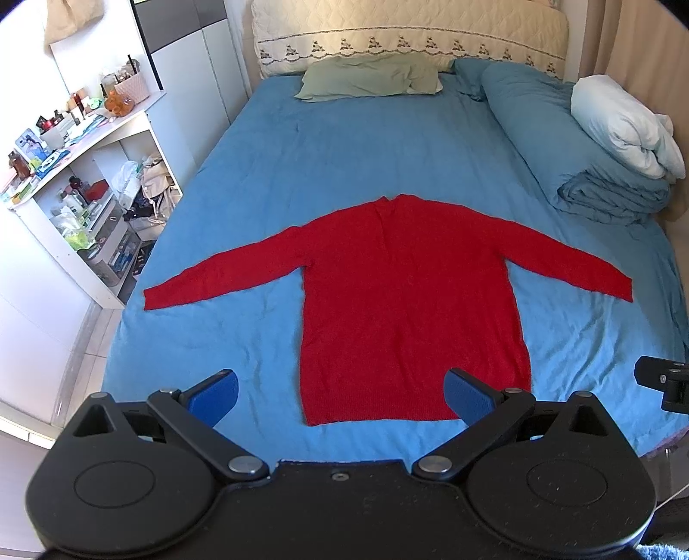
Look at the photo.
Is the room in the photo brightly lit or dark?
The room is brightly lit, with the left side looking especially bright.
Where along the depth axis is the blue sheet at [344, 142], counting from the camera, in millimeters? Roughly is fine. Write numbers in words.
nine hundred ninety-six millimetres
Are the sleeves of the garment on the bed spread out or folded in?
The sleeves are spread out to either side.
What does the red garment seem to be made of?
It seems to be made of a soft knitted fabric.
